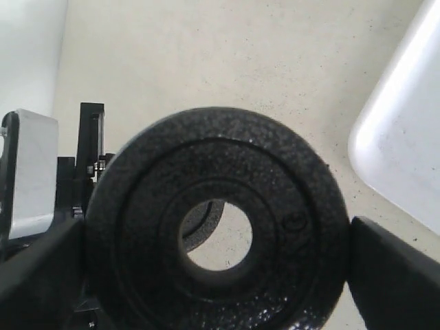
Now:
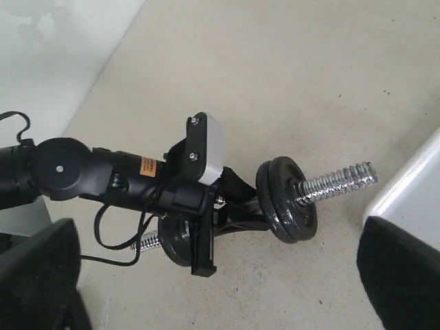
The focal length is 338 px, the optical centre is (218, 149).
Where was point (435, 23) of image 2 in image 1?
out of view
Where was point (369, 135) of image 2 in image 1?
[342, 25]
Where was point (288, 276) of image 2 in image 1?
hidden
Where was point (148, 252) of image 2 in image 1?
hidden
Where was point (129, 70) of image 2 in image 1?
[85, 35]
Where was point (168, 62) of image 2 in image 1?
[112, 11]
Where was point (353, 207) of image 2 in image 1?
[338, 136]
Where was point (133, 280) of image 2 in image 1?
hidden
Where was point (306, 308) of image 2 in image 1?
hidden
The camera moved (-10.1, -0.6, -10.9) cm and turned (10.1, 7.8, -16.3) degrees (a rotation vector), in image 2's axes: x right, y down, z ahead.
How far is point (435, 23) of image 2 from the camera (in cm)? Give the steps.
Match in image 1: out of view, so can't triangulate
Depth by eye ≈ 39.6 cm
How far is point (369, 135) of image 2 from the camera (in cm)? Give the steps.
Match in image 1: (342, 25)
Lens distortion: small
Corrected for the turn = (342, 25) rotated by (-10.1, -7.8, 16.3) degrees = (308, 122)
Parallax in x = 308 − 369 = -61 px
Pixels from centre = 308 − 218 = 90 px
Depth = (focal length × move right − pixels from centre × move ahead) / parallax = (338 × (-10.1) − 90 × (-10.9)) / (-61) = (-3413.8 − (-981)) / (-61) = -2432.8 / (-61) = 39.9 cm
